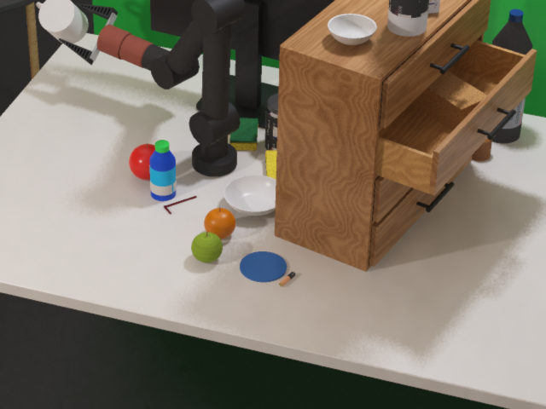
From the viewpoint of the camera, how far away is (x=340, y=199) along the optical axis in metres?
3.030

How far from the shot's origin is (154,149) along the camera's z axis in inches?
129.82

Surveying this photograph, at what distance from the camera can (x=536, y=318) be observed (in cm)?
298.9

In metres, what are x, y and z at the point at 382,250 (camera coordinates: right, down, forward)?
(0.220, 0.091, 3.099)

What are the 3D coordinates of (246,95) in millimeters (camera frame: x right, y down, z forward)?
(-61, -251, 3538)

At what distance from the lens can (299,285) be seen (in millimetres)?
3052

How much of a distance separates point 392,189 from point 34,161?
832mm

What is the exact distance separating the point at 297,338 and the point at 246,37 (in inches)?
32.40

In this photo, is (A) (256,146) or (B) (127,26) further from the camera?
(B) (127,26)

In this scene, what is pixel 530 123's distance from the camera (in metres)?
3.546

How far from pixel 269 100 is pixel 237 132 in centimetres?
11.8

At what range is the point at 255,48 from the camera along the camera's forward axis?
345.5cm

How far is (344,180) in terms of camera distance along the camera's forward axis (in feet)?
9.838

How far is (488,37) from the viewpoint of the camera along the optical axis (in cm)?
366.3

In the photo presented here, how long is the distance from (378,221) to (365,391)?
1.174 m

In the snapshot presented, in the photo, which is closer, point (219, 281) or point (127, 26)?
point (219, 281)
